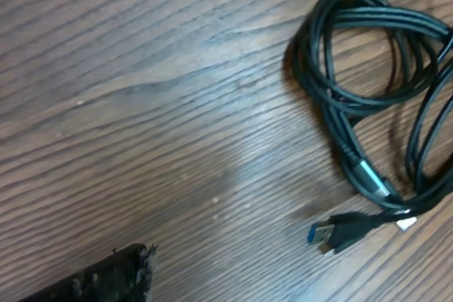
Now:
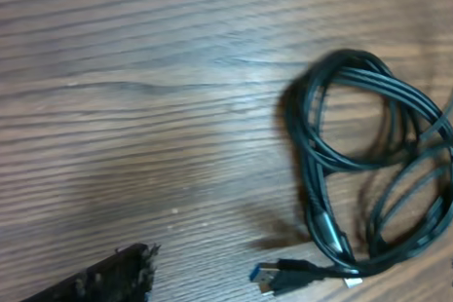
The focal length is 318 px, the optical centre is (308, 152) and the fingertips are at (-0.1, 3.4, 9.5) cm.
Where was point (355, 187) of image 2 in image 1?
[383, 130]
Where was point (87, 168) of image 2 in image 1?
[120, 180]
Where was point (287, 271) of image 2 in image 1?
[343, 224]
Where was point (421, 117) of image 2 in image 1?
[432, 40]
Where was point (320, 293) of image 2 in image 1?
[379, 243]
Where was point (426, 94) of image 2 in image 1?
[431, 15]
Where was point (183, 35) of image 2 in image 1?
[171, 23]
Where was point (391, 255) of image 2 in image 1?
[437, 187]
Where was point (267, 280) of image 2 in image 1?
[326, 239]
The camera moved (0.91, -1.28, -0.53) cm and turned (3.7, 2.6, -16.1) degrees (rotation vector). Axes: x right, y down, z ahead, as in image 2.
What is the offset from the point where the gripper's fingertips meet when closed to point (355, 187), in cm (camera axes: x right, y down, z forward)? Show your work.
In image 1: (383, 130)
Lens distortion: small
With the camera's turn undone = (383, 130) rotated by (-3.7, -2.6, 16.1) degrees = (368, 170)
Shift in y = 170 - 187 = -17 px
Pixels from centre = 170 - 152 = 18 px
Depth = (focal length * move down - pixels from centre * move ahead) / shift = (318 * (-1.28) - 18 * (-0.53)) / (-17) = (-407.04 - (-9.54)) / (-17) = -397.5 / (-17) = 23.4 cm
Right of the camera = (x - centre x) * depth / focal length = (355 - 308) * 23.4 / 318 = 3.5 cm
Down from the camera = (y - centre y) * depth / focal length = (187 - 152) * 23.4 / 318 = 2.6 cm
Offset = (right, down, depth) - fingertips = (3.5, 2.6, 23.4) - (-0.1, 3.4, 9.5) = (3.6, -0.8, 13.9) cm
Would closing now pinch that exact spot? no
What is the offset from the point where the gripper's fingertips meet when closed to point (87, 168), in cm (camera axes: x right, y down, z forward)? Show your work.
In image 1: (120, 180)
Lens distortion: small
With the camera's turn undone = (120, 180) rotated by (-3.7, -2.6, 16.1) degrees = (96, 144)
Shift in y = 144 - 168 = -24 px
Pixels from centre = 144 - 152 = -8 px
Depth = (focal length * move down - pixels from centre * move ahead) / shift = (318 * (-1.28) - (-8) * (-0.53)) / (-24) = (-407.04 - 4.24) / (-24) = -411.28 / (-24) = 17.1 cm
Right of the camera ≈ -12.1 cm
Down from the camera ≈ 0.8 cm
Offset = (right, down, depth) - fingertips = (-12.1, 0.8, 17.1) - (-0.1, 3.4, 9.5) = (-12.0, -2.6, 7.6) cm
Would closing now pinch that exact spot? no
